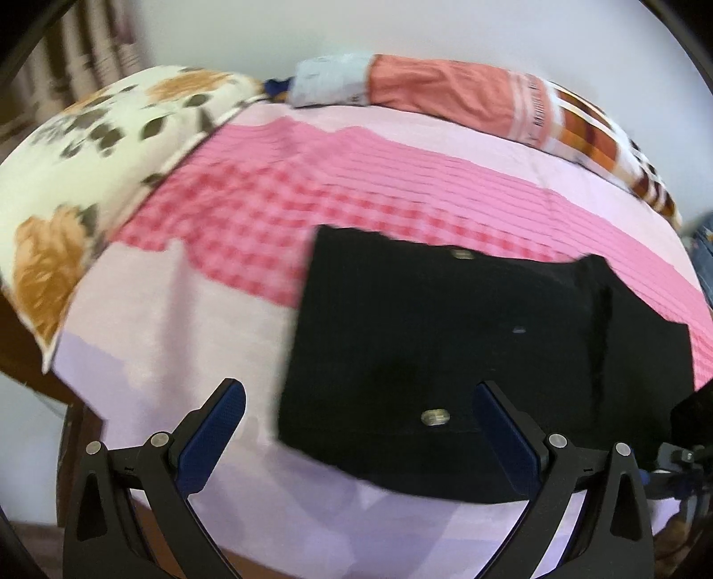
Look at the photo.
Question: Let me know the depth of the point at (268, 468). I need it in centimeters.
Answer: The camera is 15.1 cm from the point at (268, 468).

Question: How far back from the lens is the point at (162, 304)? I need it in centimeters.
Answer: About 17.1 cm from the camera.

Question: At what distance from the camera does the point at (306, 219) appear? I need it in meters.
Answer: Depth: 0.260 m.

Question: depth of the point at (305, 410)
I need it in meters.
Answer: 0.138 m, roughly.

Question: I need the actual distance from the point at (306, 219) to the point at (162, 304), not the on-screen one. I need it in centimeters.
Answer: Roughly 15.7 cm.

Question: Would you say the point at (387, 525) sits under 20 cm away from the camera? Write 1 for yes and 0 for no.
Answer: 1

